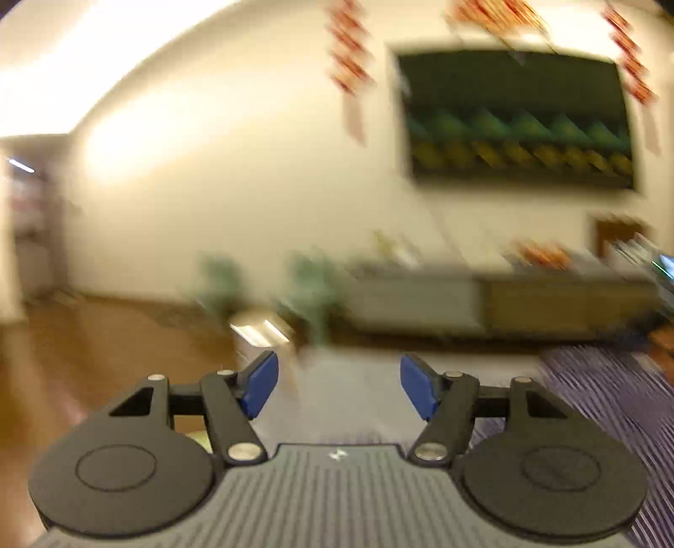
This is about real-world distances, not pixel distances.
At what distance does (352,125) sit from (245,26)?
4.115 ft

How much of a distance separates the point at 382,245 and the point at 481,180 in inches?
26.19

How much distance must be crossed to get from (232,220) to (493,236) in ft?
5.675

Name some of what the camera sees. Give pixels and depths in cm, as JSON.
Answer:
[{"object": "dark wall panel", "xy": [518, 118], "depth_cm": 122.3}]

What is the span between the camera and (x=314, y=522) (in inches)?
1.73

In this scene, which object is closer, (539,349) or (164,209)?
(539,349)

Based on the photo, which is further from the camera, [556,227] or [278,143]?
[278,143]

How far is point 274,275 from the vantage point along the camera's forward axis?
6.940 ft

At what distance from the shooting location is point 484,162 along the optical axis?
1.377 metres

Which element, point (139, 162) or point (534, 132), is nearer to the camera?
point (534, 132)

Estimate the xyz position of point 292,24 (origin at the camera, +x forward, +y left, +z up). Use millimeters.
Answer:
(1531, 335, 1745)

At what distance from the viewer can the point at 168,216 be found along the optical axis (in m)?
2.370

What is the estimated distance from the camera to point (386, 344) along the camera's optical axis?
159.5 centimetres

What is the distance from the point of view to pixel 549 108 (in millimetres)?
1135

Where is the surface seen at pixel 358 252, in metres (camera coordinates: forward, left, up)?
(1.852, -0.095, 0.197)

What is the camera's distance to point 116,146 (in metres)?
2.444

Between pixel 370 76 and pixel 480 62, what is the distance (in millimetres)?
633

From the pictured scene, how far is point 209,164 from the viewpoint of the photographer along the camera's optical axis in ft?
6.803
